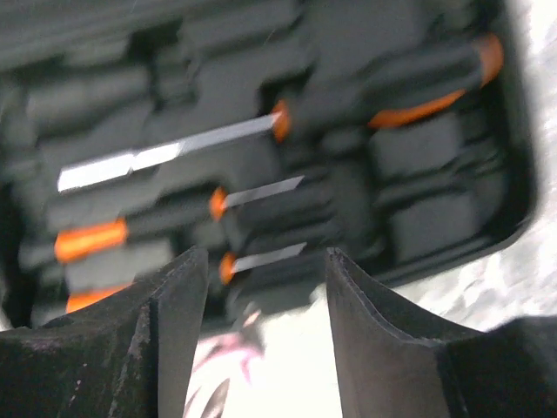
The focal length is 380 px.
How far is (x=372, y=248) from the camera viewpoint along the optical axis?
18.2 centimetres

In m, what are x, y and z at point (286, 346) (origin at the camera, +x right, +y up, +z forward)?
(0.005, -0.076, 0.209)

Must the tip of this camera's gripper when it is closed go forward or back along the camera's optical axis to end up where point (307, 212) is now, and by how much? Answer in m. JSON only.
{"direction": "forward", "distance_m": 0.025}

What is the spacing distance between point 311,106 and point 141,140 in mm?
79

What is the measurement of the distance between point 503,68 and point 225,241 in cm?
15.2

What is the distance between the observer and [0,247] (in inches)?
6.89

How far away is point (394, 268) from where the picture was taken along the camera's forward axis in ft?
0.581

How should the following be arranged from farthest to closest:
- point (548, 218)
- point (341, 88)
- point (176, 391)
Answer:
point (548, 218), point (341, 88), point (176, 391)

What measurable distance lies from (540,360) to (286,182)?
145 mm

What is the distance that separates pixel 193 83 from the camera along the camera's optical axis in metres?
0.171

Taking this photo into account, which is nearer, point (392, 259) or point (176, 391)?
point (176, 391)

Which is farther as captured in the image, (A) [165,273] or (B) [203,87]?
(B) [203,87]

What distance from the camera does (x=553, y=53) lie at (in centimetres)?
19.4

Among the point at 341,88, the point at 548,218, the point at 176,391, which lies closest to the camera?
the point at 176,391

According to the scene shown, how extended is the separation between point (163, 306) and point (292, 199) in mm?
94

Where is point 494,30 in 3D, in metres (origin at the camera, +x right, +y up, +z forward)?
(0.099, 0.082, 0.170)

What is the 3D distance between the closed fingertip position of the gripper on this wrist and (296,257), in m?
0.031

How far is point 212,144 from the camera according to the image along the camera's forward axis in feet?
0.561

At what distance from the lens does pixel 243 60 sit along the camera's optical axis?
0.556 feet

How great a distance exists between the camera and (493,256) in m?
0.207

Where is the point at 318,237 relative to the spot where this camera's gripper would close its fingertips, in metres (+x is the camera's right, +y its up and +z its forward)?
(0.024, 0.005, 0.027)

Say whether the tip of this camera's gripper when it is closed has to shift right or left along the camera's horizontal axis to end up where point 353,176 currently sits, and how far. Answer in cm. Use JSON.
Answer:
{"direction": "right", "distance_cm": 4.0}

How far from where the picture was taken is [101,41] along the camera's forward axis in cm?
16.3

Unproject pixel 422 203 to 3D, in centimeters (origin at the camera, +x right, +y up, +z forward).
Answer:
(6.6, 0.3, 17.2)

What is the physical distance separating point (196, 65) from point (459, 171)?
13.2 centimetres

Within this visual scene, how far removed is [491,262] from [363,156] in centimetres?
10.0
